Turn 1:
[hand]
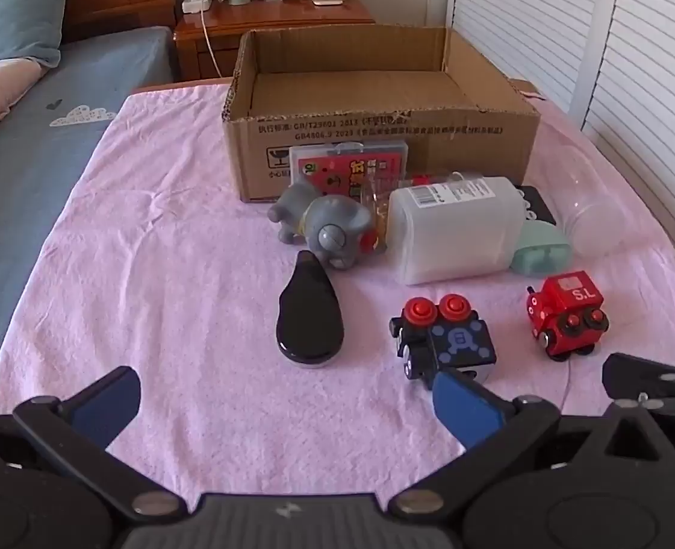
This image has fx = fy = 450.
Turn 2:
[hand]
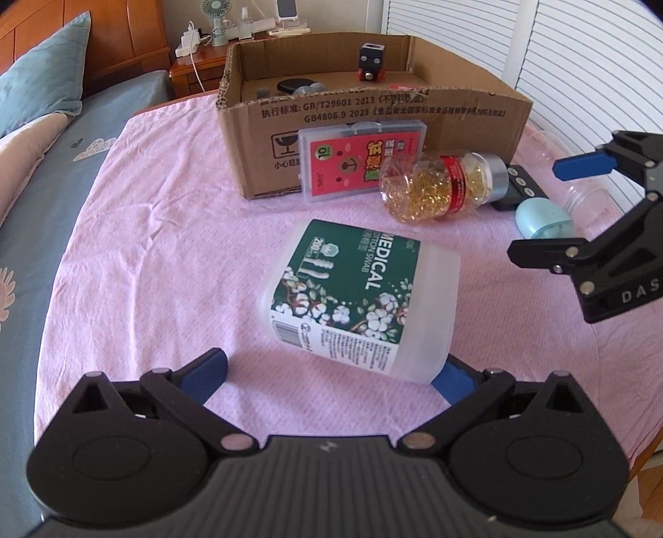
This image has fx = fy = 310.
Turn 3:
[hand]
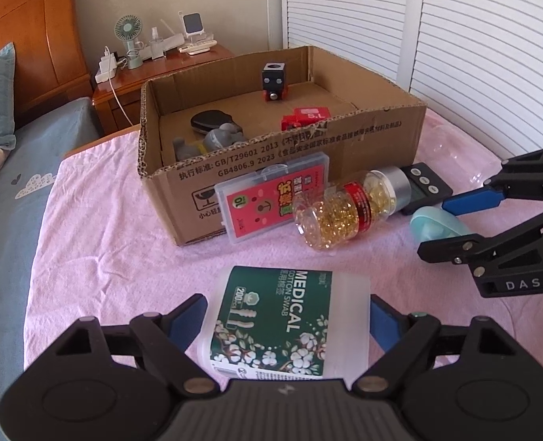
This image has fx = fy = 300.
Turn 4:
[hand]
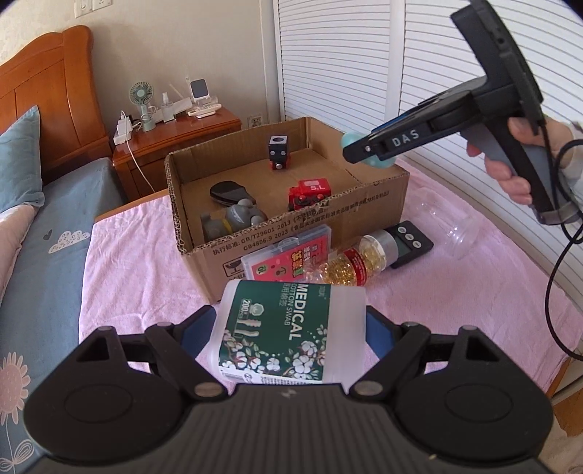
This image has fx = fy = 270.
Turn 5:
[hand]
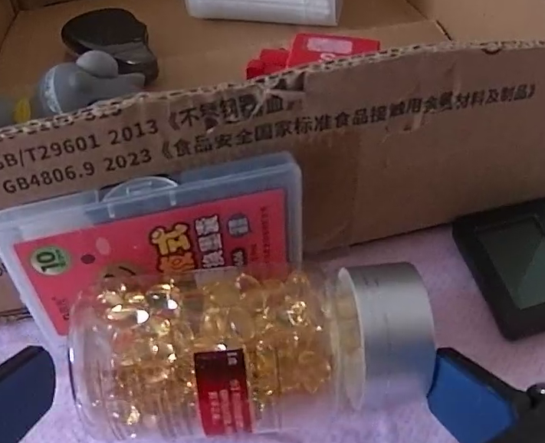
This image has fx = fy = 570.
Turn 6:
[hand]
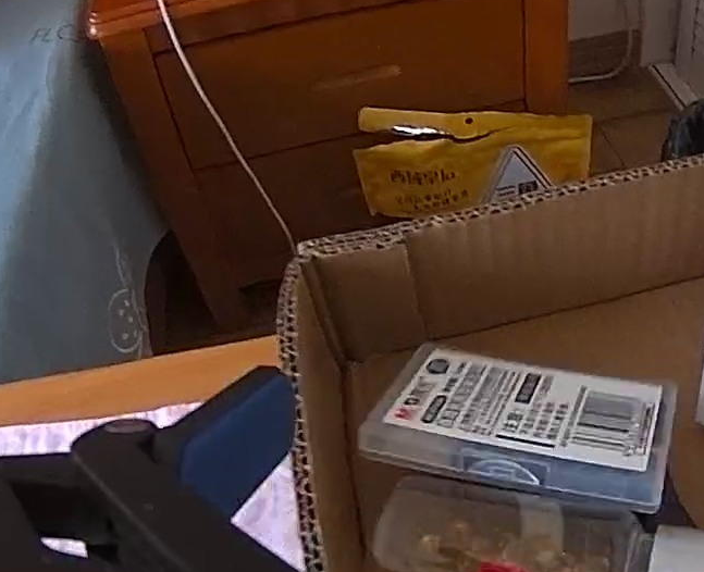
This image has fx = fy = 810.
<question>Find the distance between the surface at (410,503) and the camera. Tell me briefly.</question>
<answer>Around 0.215 m.</answer>
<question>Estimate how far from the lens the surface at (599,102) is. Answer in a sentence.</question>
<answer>It's about 1.278 m away.</answer>
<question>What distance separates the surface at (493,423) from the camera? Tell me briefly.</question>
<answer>About 0.244 m from the camera.</answer>
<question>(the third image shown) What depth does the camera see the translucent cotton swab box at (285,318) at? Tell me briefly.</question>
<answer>Approximately 0.132 m.</answer>
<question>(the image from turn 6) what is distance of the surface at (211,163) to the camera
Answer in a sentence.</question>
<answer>The camera is 0.857 m from the surface at (211,163).</answer>
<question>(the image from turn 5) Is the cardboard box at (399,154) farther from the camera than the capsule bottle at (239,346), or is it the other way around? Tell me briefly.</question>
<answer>Probably the cardboard box.</answer>
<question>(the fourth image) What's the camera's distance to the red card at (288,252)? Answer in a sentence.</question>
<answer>That's 0.243 m.</answer>
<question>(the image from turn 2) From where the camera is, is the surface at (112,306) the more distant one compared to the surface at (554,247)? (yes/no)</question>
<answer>yes</answer>
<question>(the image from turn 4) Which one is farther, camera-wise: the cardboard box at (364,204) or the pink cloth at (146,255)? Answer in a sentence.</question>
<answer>The pink cloth is more distant.</answer>
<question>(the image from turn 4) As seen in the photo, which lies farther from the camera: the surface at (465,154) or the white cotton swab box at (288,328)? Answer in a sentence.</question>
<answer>It would be the surface at (465,154).</answer>
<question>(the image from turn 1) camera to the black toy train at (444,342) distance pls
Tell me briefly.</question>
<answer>Estimated at 0.239 m.</answer>
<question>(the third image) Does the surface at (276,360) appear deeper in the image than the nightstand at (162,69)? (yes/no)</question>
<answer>no</answer>
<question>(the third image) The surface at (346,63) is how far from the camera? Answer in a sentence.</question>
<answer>The depth is 0.328 m.</answer>
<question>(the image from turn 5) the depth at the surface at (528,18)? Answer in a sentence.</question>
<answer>Its depth is about 0.206 m.</answer>
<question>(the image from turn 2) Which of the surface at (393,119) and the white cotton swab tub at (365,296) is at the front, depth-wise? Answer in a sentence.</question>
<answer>I'd say the white cotton swab tub at (365,296).</answer>
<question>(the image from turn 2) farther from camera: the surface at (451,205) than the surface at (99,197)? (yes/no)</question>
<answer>no</answer>
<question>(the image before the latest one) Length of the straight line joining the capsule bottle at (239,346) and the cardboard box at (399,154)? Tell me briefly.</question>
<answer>Roughly 0.082 m.</answer>
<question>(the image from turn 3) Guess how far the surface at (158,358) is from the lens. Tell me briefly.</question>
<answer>Estimated at 0.068 m.</answer>
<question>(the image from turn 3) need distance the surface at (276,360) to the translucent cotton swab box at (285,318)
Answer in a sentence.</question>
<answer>I get 0.020 m.</answer>
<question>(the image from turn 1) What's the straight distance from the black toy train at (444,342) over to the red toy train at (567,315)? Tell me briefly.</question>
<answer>approx 0.088 m</answer>
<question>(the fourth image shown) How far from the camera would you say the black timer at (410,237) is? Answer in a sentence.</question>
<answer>That's 0.302 m.</answer>
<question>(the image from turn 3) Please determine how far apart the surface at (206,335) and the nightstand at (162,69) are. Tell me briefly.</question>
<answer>~0.902 m</answer>
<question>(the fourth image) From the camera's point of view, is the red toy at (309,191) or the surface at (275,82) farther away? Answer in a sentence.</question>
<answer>The surface at (275,82) is further.</answer>
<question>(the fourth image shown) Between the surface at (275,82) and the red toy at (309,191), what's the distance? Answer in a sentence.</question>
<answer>I get 1.169 m.</answer>
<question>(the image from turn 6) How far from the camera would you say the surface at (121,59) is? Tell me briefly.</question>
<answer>0.745 m.</answer>
